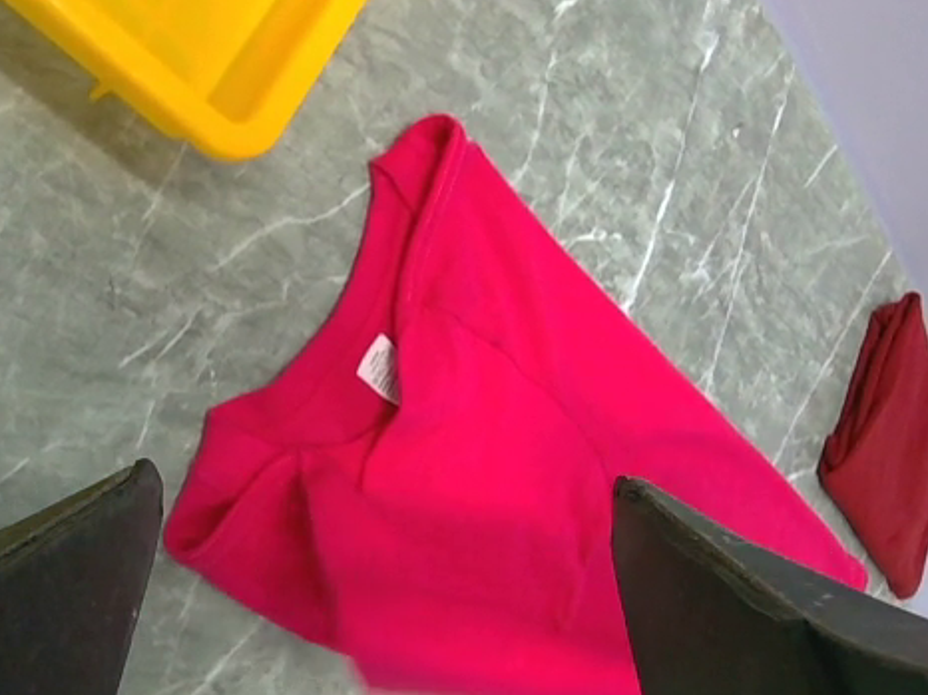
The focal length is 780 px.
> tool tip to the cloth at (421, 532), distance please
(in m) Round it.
~0.26 m
